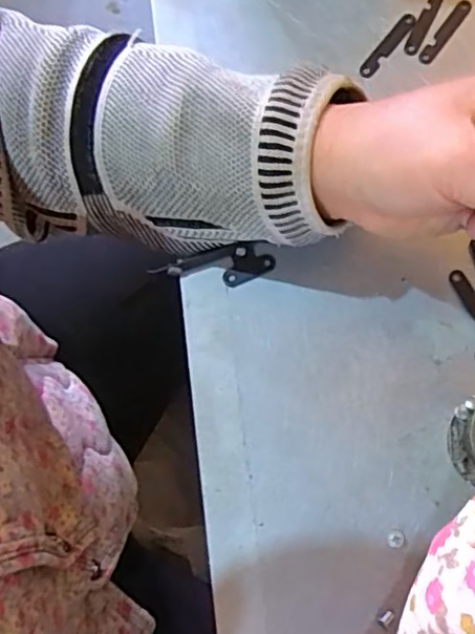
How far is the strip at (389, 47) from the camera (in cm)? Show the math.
Edge pixels: (413, 15), (361, 76)
True span ≈ 4.9 cm
Apparent span = √((413 - 361)² + (76 - 15)²) = 80 px
Focal length ≈ 620 px
Distance = focal length × true span / apparent span = 620 × 4.9 / 80 = 38.0 cm
